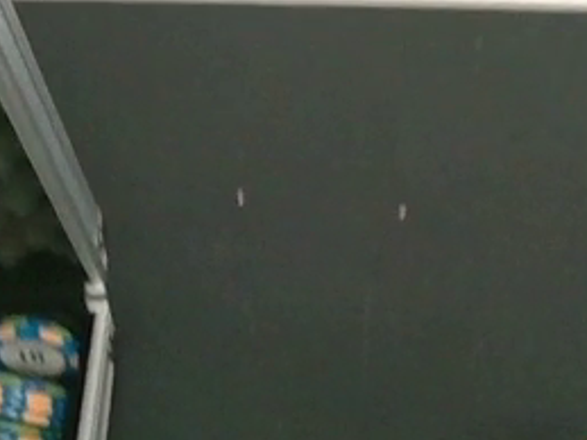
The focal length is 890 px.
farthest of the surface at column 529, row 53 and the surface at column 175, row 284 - The surface at column 529, row 53.
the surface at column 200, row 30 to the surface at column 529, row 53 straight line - 8 inches.
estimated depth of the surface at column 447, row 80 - 21 inches.
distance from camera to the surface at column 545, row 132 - 20 inches.
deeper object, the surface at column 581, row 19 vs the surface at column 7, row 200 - The surface at column 581, row 19.
